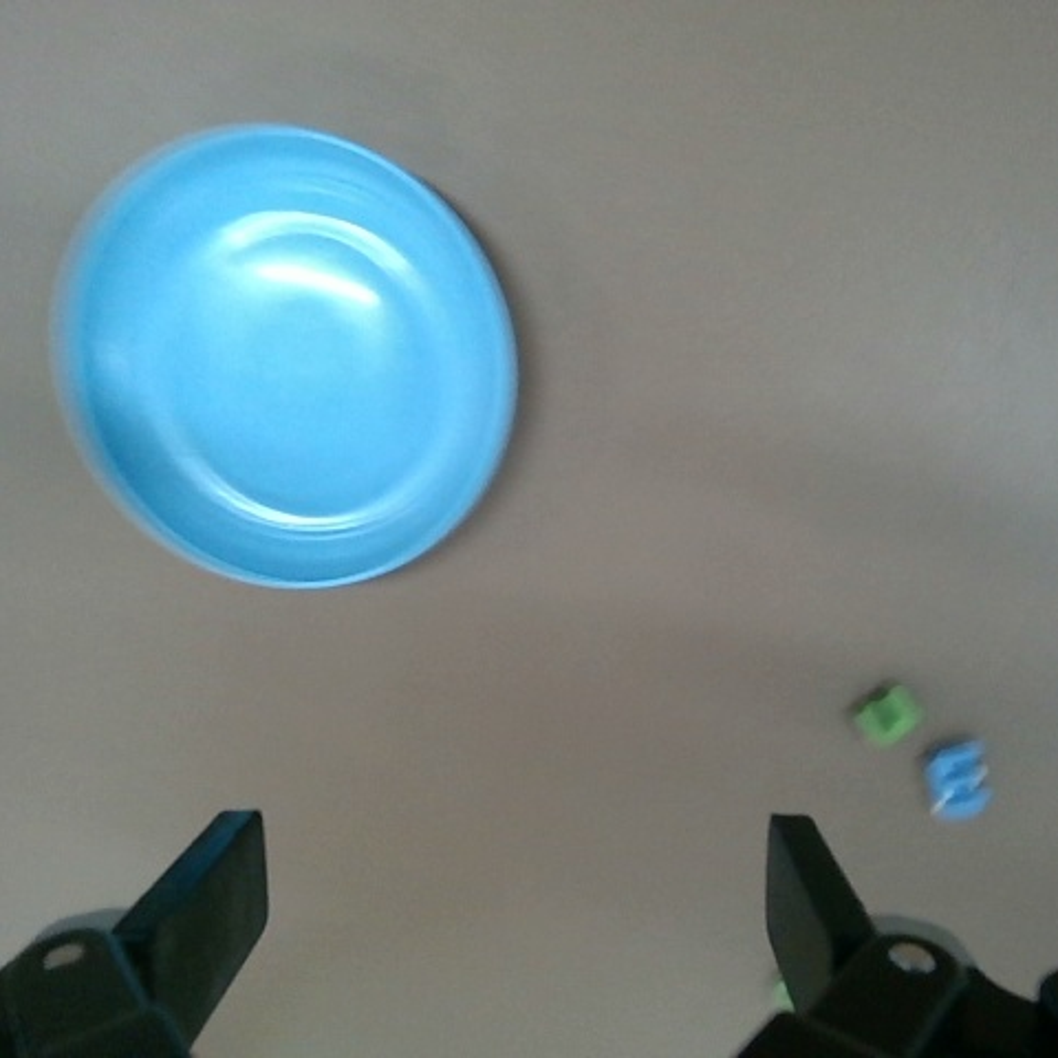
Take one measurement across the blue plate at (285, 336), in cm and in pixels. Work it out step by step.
True span ≈ 19.9 cm
Opposite edges: (285, 128), (285, 585)
Span in the image = 585 - 128 = 457 px
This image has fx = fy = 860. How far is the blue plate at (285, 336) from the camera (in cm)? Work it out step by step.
Depth = focal length * true span / span in the image = 860 * 19.9 / 457 = 37.4 cm
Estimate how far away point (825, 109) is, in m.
0.367
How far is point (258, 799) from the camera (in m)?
0.455
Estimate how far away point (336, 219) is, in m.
0.374
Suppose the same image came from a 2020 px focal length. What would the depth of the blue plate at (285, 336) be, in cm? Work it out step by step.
Depth = focal length * true span / span in the image = 2020 * 19.9 / 457 = 88.0 cm
